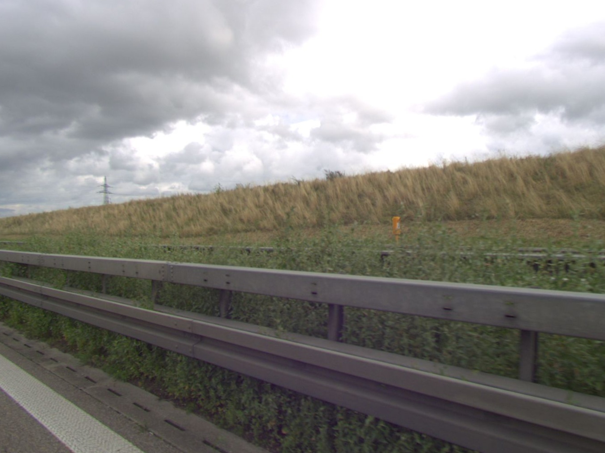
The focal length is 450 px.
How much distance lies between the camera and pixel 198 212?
4748 centimetres

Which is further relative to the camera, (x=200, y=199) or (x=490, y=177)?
(x=200, y=199)

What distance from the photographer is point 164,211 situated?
177ft

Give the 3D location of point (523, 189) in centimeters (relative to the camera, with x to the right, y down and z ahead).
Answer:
(1215, -202, 2380)

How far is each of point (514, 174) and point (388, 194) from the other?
8.12 meters

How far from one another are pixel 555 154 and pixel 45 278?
26.2 metres

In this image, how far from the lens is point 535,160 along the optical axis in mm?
25714

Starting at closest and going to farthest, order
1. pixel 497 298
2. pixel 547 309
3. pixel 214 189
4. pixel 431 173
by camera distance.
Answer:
pixel 547 309
pixel 497 298
pixel 431 173
pixel 214 189

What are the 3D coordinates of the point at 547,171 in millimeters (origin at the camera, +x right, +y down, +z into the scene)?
(13571, -2985, 23782)

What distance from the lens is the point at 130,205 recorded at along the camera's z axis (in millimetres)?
64622

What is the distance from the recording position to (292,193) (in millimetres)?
38472

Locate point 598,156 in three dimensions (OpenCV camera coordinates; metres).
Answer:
(15.70, -3.62, 22.63)

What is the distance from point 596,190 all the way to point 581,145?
17.4 ft

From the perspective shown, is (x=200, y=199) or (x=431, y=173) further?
(x=200, y=199)

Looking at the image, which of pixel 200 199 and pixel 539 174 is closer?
pixel 539 174

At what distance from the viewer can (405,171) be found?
3223 cm

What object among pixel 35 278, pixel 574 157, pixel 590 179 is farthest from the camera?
pixel 574 157

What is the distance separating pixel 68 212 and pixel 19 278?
266ft

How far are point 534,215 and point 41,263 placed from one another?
21.3m

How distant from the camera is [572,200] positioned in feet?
69.7

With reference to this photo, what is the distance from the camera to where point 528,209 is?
22156 mm

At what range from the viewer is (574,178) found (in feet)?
73.5

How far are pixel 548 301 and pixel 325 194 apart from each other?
33.3 metres
